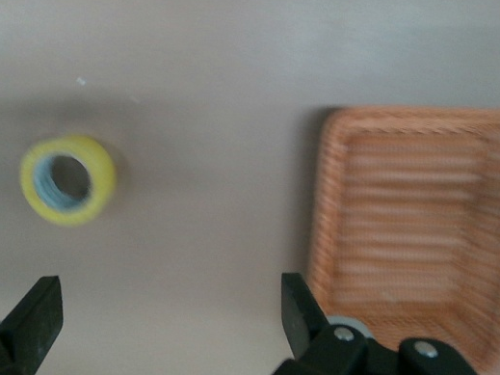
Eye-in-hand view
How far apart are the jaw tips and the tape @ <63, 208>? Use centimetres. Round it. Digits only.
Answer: 34
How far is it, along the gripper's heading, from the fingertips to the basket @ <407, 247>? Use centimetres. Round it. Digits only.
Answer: 31
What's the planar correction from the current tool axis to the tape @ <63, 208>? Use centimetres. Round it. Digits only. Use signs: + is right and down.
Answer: -16, 6
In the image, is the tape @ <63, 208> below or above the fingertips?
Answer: above
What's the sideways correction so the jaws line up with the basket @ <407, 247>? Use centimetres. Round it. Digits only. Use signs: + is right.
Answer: 29
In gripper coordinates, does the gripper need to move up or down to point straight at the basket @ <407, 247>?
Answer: down
